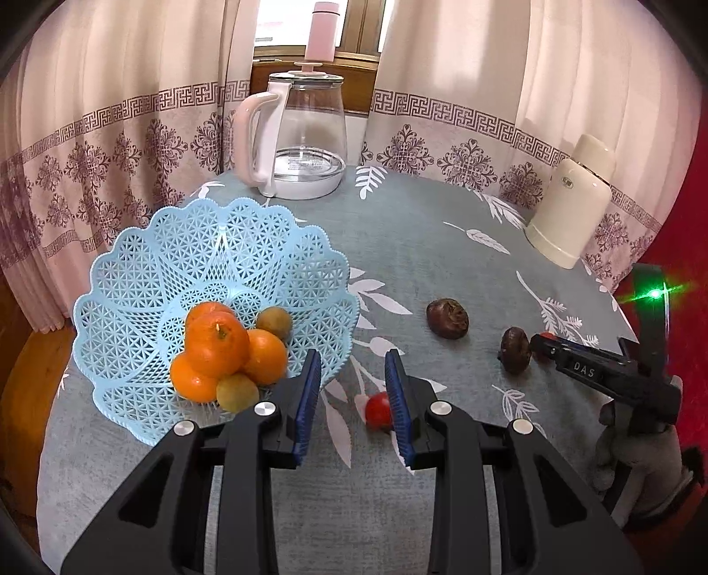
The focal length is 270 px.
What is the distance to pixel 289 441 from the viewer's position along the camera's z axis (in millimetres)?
64

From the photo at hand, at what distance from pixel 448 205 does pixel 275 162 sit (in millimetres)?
294

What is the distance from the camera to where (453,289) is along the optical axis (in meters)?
0.290

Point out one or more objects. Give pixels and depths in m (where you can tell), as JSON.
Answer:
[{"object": "glass kettle", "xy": [305, 145]}, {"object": "blue lattice basket", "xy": [133, 275], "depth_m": 0.182}, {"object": "red tomato", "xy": [376, 409], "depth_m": 0.164}, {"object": "cream thermos jug", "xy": [570, 207], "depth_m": 0.337}]

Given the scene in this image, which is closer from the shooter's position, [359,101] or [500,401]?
[500,401]

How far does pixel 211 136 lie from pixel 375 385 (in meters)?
0.572

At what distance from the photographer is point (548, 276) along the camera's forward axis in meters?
0.349

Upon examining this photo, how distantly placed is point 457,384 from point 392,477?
0.097 m

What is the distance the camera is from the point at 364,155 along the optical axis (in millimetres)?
518

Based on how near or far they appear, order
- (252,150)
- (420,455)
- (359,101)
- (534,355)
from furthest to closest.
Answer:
(359,101) > (252,150) > (534,355) > (420,455)

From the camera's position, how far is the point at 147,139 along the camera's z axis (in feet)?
1.429

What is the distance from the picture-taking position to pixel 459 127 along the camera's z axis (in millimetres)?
489

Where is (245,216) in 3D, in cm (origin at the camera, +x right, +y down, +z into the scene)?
(-10.1, -7.1, 24.0)

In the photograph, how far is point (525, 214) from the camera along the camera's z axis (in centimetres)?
51.5

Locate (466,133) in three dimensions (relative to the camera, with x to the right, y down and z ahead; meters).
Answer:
(0.255, -0.348, 0.493)

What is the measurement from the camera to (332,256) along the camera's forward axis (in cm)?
21.8

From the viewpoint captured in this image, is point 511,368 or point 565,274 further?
point 565,274

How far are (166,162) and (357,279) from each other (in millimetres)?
564
